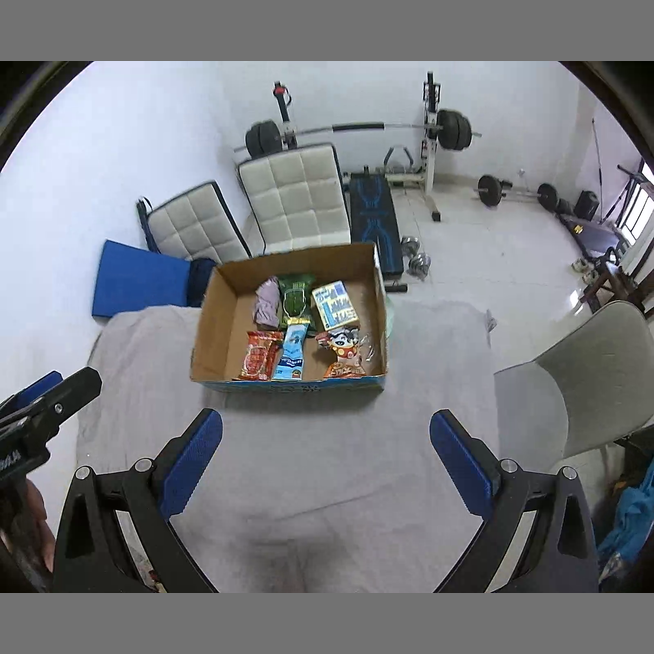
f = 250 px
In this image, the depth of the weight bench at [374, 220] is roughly 135 cm.
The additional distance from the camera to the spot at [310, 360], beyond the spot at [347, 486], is 10 cm.
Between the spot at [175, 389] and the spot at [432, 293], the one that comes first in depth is the spot at [175, 389].
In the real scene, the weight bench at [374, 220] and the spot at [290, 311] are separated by 114 cm, point to point.
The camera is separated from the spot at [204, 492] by 37 cm.
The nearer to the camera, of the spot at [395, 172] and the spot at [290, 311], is the spot at [290, 311].
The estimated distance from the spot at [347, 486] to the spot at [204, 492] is 27 cm.
